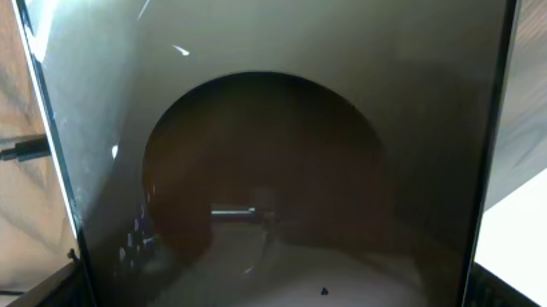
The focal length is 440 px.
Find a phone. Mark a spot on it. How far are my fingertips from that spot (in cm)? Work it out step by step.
Where the fingertips would meet: pixel (281, 286), depth ~ 9.5 cm
Phone: pixel (266, 31), depth ~ 7.5 cm
Forward = object depth - fingertip depth = 7.5 - 9.5 = -2.0 cm
Right of the fingertips ~ -0.3 cm
Down from the fingertips ~ -5.1 cm
Straight-line distance = sqrt(forward**2 + right**2 + down**2) = sqrt((-2.0)**2 + (-0.3)**2 + (-5.1)**2) = 5.5 cm
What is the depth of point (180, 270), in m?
0.09
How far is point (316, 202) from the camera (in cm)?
8.7
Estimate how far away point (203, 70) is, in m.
0.08
